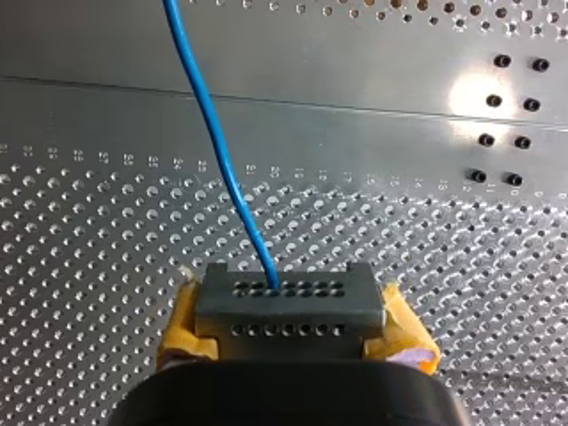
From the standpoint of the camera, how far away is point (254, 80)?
0.420 metres

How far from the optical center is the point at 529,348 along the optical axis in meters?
0.490

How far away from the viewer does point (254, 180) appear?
1.451 feet

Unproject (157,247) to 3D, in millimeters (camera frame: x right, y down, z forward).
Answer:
(-109, 30, 458)

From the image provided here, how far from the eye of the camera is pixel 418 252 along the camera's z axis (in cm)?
46.2

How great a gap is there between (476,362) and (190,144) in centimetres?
32.5

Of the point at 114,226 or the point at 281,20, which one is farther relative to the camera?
the point at 114,226

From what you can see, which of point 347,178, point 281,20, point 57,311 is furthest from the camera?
point 57,311

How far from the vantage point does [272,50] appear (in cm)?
41.4

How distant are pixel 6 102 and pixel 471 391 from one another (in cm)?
47.6

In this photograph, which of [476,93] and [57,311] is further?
[57,311]

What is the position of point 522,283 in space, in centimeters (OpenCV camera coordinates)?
(20.9, 6.2, 47.1)

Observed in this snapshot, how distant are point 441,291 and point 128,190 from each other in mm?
284

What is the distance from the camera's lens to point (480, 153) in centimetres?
43.8

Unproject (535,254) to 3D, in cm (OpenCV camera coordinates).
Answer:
(21.7, 3.6, 46.5)

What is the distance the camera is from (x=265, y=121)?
0.428 m

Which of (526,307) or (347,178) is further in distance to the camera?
(526,307)

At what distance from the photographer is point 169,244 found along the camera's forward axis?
45.7 cm

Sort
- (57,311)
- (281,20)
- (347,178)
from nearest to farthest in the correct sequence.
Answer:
(281,20) → (347,178) → (57,311)

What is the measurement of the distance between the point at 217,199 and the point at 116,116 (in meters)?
0.103

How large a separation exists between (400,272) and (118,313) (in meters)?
0.253

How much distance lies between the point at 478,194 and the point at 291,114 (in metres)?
0.169

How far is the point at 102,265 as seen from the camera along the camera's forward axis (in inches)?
18.17
